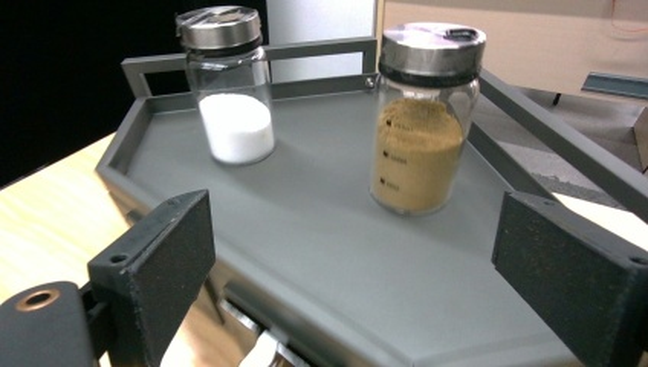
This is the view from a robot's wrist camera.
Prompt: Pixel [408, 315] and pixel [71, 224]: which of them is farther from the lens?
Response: Pixel [71, 224].

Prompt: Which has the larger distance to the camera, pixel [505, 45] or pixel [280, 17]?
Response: Pixel [280, 17].

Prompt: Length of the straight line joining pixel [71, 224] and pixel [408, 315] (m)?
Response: Roughly 0.387 m.

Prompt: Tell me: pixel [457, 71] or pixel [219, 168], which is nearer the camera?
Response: Pixel [457, 71].

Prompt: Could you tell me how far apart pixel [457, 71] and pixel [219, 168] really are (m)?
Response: Roughly 0.214 m.

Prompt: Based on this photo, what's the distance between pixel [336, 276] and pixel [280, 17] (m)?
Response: Roughly 1.772 m.

